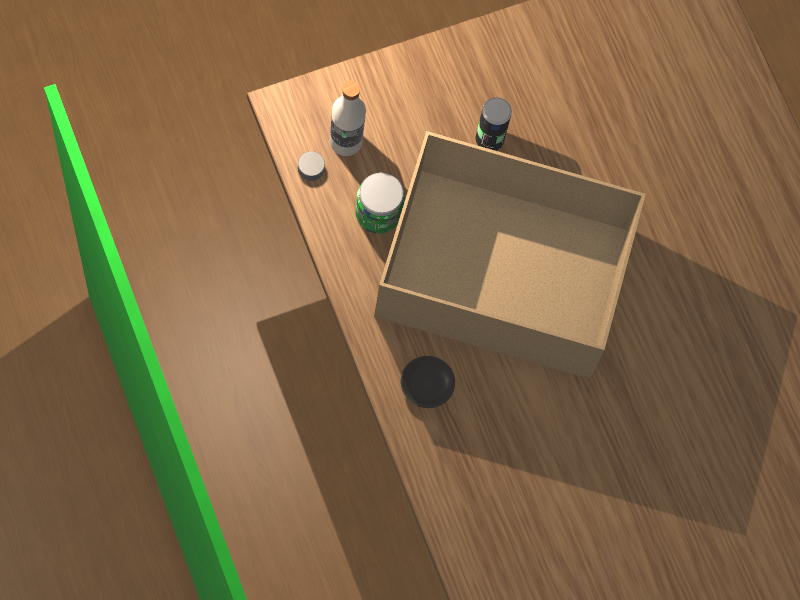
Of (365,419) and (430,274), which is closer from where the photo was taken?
(430,274)

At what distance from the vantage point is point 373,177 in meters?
3.91

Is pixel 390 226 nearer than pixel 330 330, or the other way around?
pixel 390 226

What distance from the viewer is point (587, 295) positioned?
396.3cm

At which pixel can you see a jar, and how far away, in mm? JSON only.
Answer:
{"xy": [379, 203], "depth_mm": 3893}

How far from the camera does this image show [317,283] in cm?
480.7

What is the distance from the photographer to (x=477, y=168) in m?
3.94

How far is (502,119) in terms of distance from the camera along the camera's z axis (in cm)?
392.2

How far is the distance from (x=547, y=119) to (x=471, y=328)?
47.3 cm

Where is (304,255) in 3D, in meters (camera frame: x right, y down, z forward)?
(-0.209, -0.098, 4.827)

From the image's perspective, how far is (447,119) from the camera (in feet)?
13.33

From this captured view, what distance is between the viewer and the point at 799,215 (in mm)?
4043

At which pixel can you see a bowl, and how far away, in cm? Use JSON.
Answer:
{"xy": [427, 382], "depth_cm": 389.0}

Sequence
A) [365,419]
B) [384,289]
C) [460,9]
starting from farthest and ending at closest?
[460,9] → [365,419] → [384,289]

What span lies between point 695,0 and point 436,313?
850mm

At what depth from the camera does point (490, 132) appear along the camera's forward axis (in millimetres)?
3959

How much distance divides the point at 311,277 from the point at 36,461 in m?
0.71

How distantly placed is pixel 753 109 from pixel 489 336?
70.2 cm

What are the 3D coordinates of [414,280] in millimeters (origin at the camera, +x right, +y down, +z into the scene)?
(26, -35, 3952)
